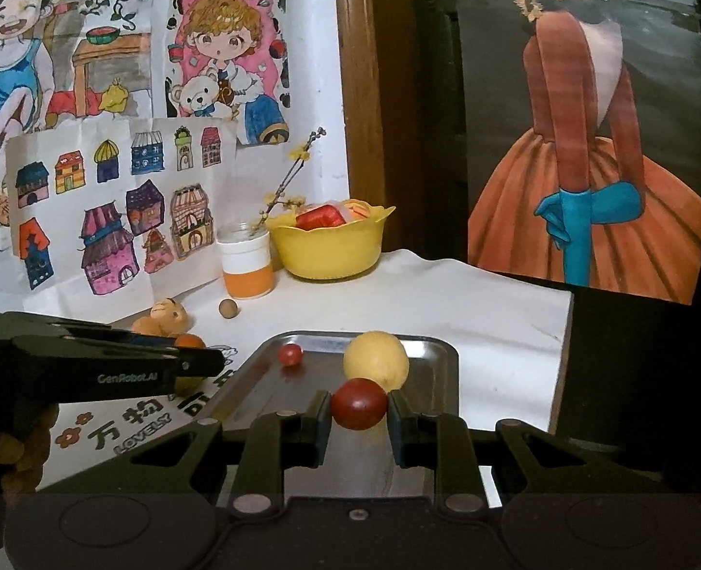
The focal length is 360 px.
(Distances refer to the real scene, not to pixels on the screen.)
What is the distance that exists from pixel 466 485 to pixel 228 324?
1.464 ft

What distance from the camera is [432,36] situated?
27.22 inches

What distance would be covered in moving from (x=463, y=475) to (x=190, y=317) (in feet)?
1.64

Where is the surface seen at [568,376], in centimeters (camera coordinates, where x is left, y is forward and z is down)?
(-56.7, 79.7, 22.7)

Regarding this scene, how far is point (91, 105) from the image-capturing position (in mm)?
329

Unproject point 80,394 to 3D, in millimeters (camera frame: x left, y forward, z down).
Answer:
(111, 112, 42)

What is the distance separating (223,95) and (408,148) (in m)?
0.40

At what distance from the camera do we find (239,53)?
49.9 centimetres

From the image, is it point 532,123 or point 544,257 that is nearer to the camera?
point 532,123

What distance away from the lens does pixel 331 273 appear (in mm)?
564

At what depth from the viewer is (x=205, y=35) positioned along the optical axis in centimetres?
43.8

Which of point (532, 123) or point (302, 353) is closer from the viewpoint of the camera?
point (302, 353)

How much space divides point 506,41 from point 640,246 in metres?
0.54

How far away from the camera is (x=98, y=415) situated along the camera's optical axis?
0.927ft

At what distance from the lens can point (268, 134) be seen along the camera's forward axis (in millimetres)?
598

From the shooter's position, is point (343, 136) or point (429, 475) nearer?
point (429, 475)

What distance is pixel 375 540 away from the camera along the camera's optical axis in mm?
44

